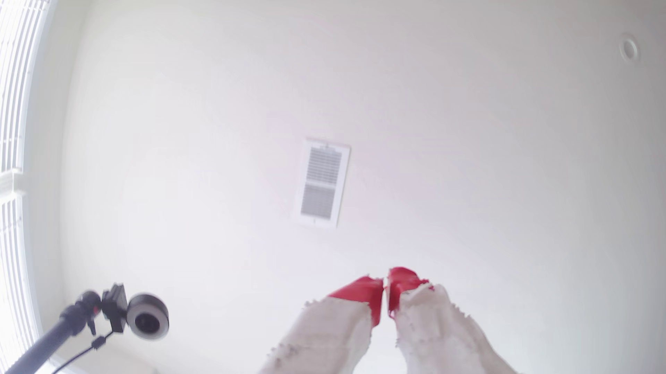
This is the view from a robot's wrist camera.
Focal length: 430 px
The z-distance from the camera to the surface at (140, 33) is 3.7 ft.
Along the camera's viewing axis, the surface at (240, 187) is 4.1 ft out.
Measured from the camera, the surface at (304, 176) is 4.0 ft away.
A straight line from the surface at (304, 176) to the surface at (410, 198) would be 1.0 ft long.
